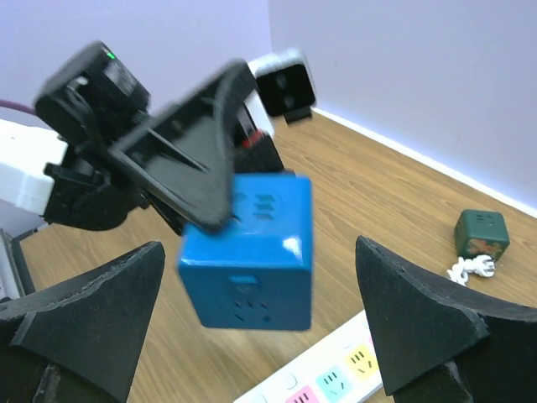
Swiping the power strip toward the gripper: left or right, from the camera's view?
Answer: left
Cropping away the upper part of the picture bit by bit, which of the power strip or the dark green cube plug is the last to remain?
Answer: the power strip
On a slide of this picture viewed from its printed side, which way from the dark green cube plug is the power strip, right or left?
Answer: left
